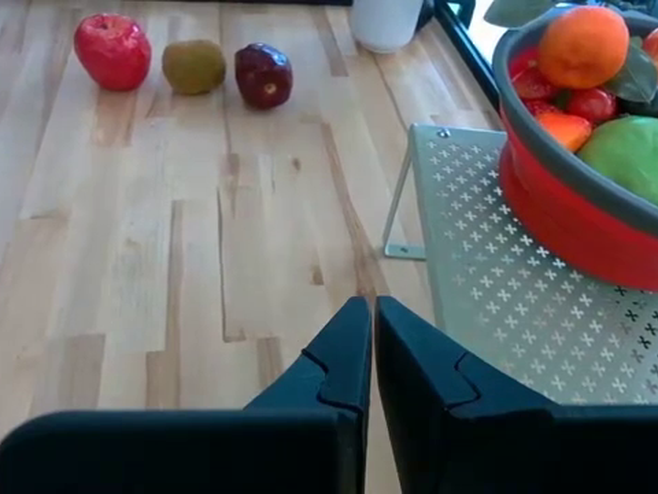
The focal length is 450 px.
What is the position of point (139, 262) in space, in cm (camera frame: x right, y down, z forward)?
(-16.2, 1.3, 38.4)

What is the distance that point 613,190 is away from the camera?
176 mm

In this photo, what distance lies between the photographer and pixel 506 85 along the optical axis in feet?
0.702

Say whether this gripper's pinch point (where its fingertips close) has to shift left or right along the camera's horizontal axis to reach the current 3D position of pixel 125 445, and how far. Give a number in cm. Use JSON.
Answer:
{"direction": "left", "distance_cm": 2.9}

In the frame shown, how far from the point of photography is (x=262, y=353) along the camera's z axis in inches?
13.62

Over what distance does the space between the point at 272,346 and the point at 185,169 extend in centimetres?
21.4

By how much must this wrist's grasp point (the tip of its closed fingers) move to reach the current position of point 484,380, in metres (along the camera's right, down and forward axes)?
(0.010, 0.001, -0.045)

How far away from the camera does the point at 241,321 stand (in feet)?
1.180

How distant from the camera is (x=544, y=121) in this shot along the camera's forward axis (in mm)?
229

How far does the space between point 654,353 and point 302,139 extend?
384 millimetres

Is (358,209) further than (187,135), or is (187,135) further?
(187,135)

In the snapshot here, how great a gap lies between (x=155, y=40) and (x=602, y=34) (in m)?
0.553

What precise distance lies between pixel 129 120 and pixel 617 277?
481mm

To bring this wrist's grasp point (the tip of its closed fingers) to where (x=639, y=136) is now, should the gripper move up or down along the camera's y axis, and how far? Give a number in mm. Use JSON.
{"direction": "up", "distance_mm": 72}

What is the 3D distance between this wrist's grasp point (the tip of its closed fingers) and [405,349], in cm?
3.3

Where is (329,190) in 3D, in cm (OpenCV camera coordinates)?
(0.1, -5.8, 45.8)

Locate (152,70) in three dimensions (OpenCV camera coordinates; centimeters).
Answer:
(-21.8, -21.8, 55.4)

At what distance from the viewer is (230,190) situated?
1.459ft

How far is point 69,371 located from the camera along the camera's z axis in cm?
32.4

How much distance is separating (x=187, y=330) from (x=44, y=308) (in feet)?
0.370

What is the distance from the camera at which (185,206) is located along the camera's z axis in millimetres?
427

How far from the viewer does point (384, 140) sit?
51.5 centimetres

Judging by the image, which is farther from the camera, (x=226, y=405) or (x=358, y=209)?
(x=358, y=209)

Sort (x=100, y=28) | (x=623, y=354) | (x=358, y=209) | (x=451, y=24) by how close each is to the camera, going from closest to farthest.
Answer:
1. (x=623, y=354)
2. (x=358, y=209)
3. (x=100, y=28)
4. (x=451, y=24)

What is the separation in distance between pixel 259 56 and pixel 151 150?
155 millimetres

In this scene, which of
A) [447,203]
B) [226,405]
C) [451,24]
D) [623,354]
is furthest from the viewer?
[451,24]
